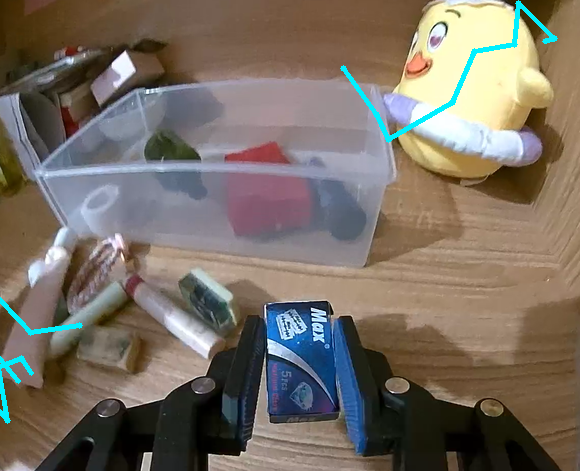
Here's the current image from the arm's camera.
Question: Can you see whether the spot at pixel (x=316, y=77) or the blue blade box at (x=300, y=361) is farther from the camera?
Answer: The spot at pixel (x=316, y=77)

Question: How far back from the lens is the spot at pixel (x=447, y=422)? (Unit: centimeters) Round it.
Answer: 6 cm

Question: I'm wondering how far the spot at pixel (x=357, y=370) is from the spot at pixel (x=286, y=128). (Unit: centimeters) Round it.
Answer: 27 cm

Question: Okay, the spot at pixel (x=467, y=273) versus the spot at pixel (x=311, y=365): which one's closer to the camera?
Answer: The spot at pixel (x=311, y=365)

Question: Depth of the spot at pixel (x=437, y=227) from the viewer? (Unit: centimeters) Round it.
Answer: 23 cm

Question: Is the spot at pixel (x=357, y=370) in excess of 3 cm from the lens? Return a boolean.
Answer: True

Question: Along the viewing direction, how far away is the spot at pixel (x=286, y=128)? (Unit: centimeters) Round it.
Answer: 30 cm

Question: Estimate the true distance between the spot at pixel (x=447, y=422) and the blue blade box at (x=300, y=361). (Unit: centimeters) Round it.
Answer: 6 cm

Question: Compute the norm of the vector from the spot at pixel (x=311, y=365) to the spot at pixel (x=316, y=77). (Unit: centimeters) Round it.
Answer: 34 cm

